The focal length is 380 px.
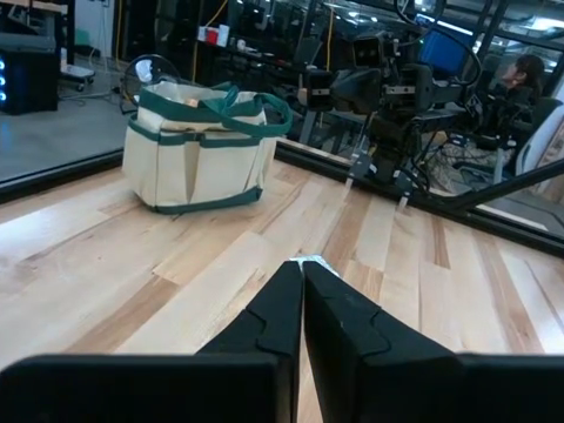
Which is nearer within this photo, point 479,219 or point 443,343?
point 443,343

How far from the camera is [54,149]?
240.8 centimetres

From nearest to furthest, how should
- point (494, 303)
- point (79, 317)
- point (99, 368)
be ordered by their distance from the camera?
point (99, 368), point (79, 317), point (494, 303)

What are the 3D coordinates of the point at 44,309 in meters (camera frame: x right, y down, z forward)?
(-0.190, 0.078, 0.294)

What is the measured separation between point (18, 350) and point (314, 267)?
10.34 inches

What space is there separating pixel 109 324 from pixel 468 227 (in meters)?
0.683

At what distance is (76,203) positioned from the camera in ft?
1.488

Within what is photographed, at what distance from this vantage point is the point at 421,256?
56.2 centimetres

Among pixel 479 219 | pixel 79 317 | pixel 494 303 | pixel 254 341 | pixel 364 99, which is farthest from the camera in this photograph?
pixel 479 219

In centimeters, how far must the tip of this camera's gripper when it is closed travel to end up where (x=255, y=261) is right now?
32.7

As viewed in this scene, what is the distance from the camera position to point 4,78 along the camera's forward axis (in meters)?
2.861

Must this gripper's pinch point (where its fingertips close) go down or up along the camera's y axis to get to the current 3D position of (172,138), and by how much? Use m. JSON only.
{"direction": "up", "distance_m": 0.103}

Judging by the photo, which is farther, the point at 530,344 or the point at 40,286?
the point at 530,344

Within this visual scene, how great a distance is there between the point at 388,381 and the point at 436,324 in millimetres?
405

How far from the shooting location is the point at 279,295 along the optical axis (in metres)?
0.081

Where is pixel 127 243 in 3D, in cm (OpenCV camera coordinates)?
(-16.7, 3.5, 40.3)

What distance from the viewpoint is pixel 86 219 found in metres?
0.428

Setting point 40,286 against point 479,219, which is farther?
point 479,219

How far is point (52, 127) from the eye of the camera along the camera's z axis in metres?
2.716

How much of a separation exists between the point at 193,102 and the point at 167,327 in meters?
0.244

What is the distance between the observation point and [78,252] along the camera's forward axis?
0.368 metres

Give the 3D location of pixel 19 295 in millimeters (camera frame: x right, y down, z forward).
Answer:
(-215, 69, 300)

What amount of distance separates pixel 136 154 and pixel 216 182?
10.4 cm

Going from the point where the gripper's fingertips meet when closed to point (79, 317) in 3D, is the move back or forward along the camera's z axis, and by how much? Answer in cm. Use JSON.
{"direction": "forward", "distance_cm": 18.6}

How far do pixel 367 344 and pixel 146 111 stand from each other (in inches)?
16.03

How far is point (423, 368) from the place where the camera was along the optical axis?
40 millimetres

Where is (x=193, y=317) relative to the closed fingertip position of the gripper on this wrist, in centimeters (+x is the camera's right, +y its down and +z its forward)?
(-8.3, 7.2, 21.7)
